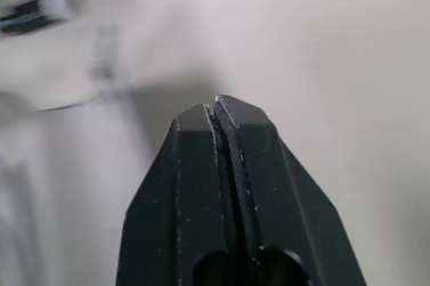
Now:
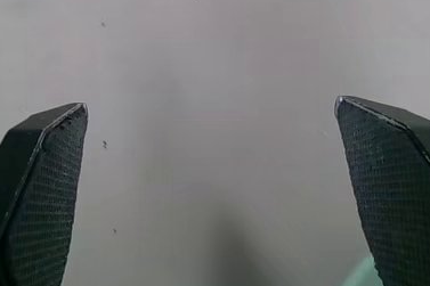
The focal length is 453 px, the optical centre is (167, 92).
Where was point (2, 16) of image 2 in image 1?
[110, 112]
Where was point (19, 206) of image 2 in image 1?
on the gripper
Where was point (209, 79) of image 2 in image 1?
hidden
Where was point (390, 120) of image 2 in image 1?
on the gripper
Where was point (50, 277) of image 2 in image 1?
on the gripper
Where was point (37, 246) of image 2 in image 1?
on the gripper
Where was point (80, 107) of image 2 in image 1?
on the gripper
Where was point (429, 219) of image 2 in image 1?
on the gripper
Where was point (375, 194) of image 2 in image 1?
on the gripper
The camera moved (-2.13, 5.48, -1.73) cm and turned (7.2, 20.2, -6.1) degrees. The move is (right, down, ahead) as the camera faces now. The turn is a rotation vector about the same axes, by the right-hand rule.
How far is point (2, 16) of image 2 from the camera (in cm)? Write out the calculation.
Match in image 1: (110, 112)
Lens distortion: small
With the camera's turn undone = (110, 112) rotated by (-7.2, -20.2, 6.1) degrees = (-75, 160)
Shift in y = 160 - 16 = 144 px
Pixels from centre = 160 - 92 = 68 px
Depth = (focal length * move down - pixels from centre * move ahead) / shift = (453 * 5.48 - 68 * (-1.73)) / 144 = (2482.44 - (-117.64)) / 144 = 2600.08 / 144 = 18.1 cm
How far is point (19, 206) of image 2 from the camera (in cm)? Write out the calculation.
Match in image 1: it moves with the camera, so can't triangulate
Depth ~ 6.4 cm
